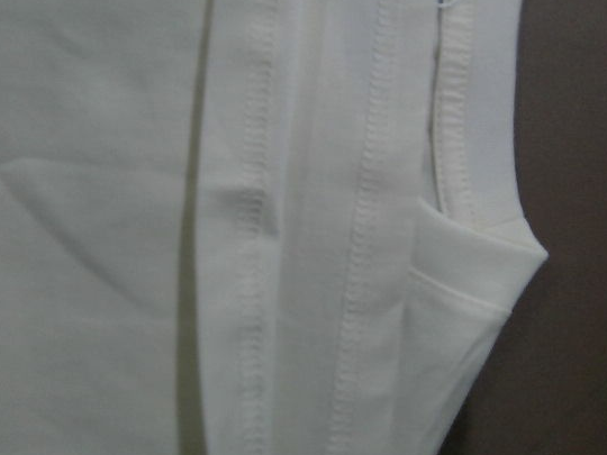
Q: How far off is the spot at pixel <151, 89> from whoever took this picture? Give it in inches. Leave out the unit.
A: 6.3
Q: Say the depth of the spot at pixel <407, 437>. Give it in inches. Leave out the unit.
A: 6.3
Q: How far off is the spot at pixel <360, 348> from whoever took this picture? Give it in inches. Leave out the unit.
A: 6.3
